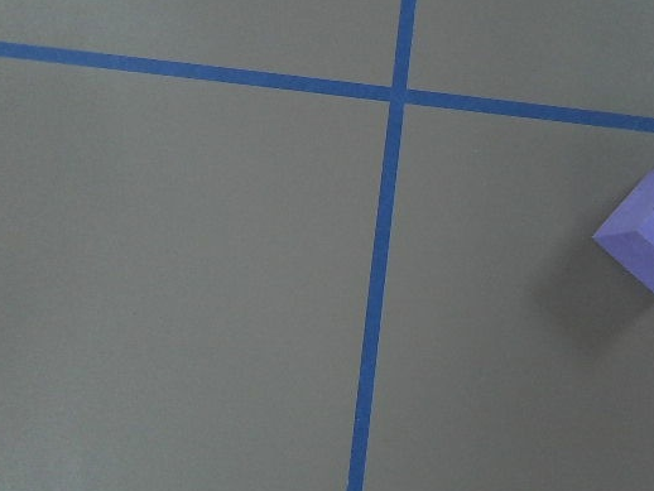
Work out how far pixel [215, 101] is from pixel [631, 261]. [m] Leave out the unit.
0.283
What's the camera's distance to pixel [640, 327]? [m] Leave out the unit.
0.373
camera to pixel [582, 153] distance pls
[m] Leave out the unit.
0.379
What distance separates pixel [215, 101] from the camera? [m] Leave out the unit.
0.386
What's the straight distance from pixel [413, 17] over to pixel [54, 357]? [m] Leave out the unit.
0.321
